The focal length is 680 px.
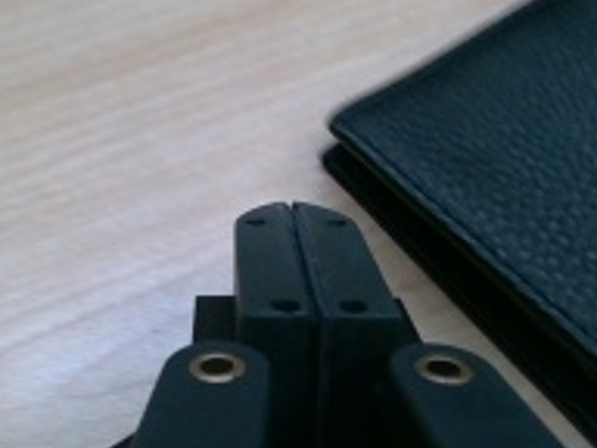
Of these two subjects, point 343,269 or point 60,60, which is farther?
point 60,60

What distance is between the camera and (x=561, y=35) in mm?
154

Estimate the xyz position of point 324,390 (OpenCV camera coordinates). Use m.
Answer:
(0.003, 0.019, 0.079)

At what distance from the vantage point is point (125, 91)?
0.513 feet

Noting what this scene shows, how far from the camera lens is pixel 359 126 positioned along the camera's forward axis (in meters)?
0.138

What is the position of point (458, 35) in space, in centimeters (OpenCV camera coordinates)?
(3.8, -4.6, 16.8)

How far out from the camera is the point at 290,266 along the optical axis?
0.089 metres

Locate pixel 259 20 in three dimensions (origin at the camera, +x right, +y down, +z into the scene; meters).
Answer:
(-0.010, -0.052, 0.171)

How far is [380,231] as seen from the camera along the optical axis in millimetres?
138

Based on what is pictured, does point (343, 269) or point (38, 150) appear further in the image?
point (38, 150)

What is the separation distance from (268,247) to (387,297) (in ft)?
0.061

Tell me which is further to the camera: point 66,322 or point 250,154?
point 250,154

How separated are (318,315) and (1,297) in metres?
0.077

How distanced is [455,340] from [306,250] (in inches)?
1.83

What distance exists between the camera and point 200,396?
0.066 meters

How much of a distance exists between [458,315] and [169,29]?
0.099m

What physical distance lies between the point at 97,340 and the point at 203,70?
0.235 ft

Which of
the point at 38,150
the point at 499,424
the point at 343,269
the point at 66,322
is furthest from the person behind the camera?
the point at 38,150

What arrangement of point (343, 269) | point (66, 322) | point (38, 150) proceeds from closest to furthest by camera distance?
1. point (343, 269)
2. point (66, 322)
3. point (38, 150)

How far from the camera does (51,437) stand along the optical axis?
0.113m

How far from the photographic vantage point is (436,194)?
12.9 centimetres

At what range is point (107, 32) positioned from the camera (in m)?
0.167

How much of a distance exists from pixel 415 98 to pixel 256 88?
0.037 meters
